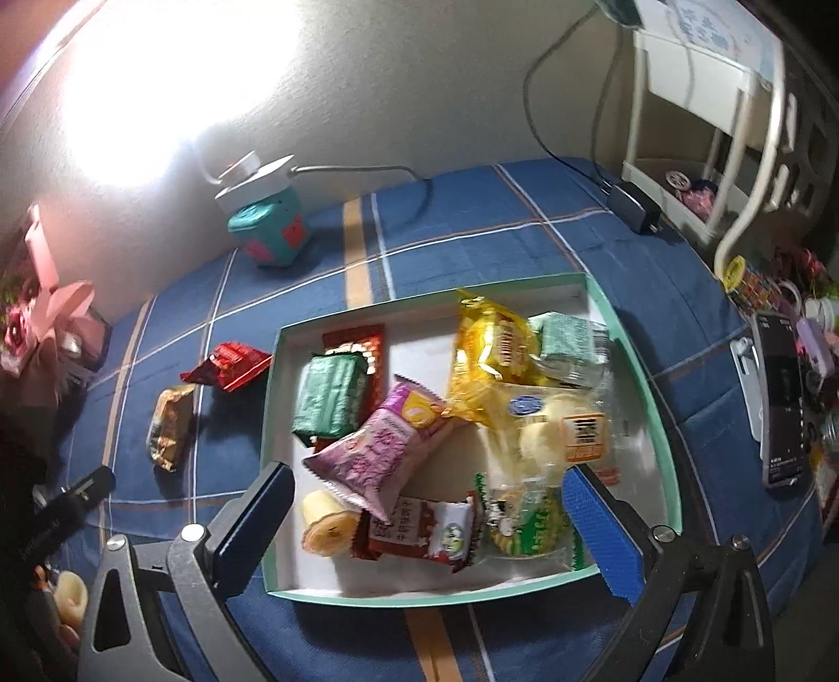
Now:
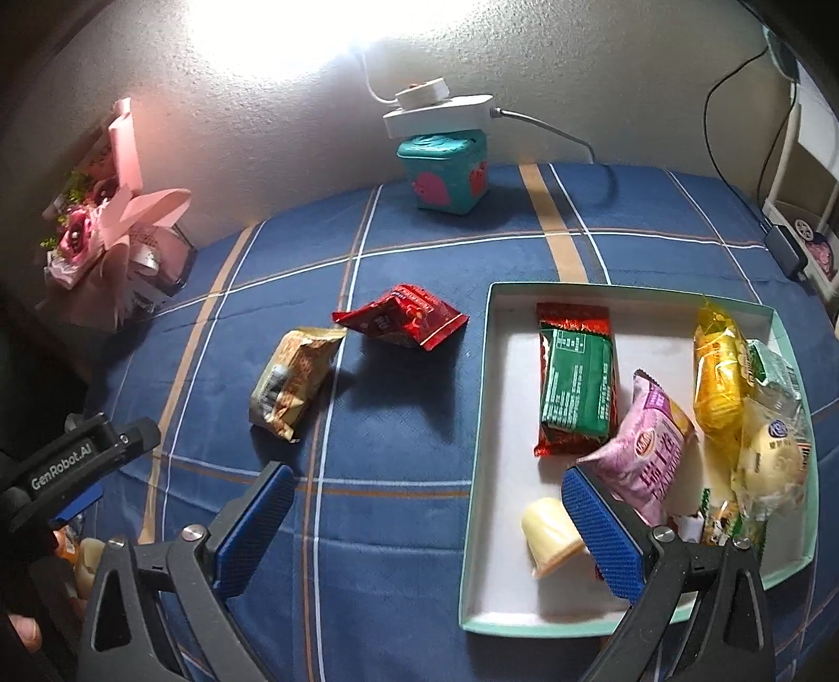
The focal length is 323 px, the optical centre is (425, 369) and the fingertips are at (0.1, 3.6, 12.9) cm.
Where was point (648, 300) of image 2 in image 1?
[416, 307]
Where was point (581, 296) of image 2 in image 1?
[356, 320]
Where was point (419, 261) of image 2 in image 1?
[251, 316]
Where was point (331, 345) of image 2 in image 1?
[187, 398]
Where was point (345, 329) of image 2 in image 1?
[194, 384]
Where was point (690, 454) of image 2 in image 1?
[461, 442]
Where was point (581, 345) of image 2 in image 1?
[330, 366]
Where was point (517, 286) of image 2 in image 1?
[300, 325]
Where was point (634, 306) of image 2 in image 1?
[410, 315]
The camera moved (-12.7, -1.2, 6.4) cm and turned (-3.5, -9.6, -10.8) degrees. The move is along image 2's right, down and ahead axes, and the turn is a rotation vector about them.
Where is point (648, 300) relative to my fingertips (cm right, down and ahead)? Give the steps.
In image 1: (416, 307)
Lens distortion: too large to triangulate
Depth by eye ≈ 20.9 cm
Right of the camera ≈ 17.9 cm
Down from the camera ≈ -5.5 cm
From the fingertips = (right, down, depth) - fingertips = (17.9, -5.5, 20.9) - (0.1, 3.6, 12.9) = (17.8, -9.1, 8.0) cm
Between the fingers? no
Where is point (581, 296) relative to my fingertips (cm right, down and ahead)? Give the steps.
In image 1: (356, 320)
Lens distortion: too large to triangulate
Depth by eye ≈ 22.6 cm
Right of the camera ≈ 12.2 cm
Down from the camera ≈ -5.7 cm
From the fingertips = (right, down, depth) - fingertips = (12.2, -5.7, 22.6) - (0.1, 3.6, 12.9) = (12.1, -9.3, 9.7) cm
Between the fingers? no
